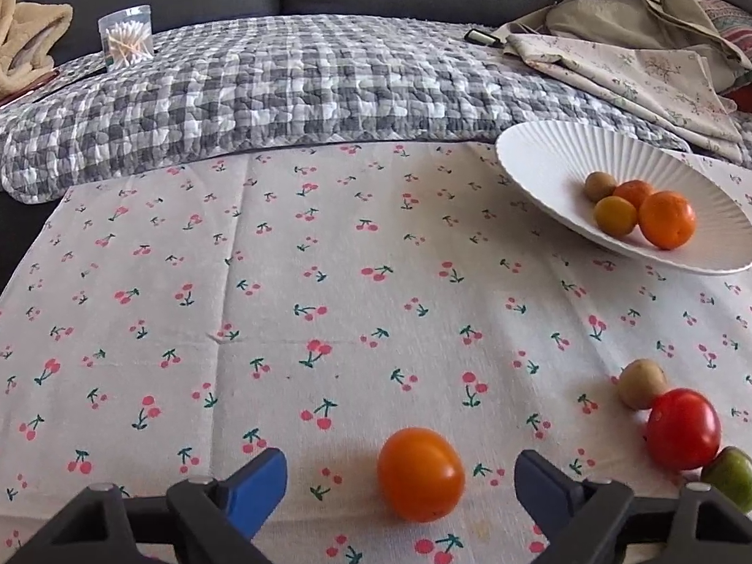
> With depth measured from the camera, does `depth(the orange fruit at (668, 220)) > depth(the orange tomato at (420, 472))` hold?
yes
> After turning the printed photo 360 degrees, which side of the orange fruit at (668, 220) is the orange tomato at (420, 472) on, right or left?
left
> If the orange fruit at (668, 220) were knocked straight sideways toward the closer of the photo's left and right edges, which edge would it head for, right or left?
right
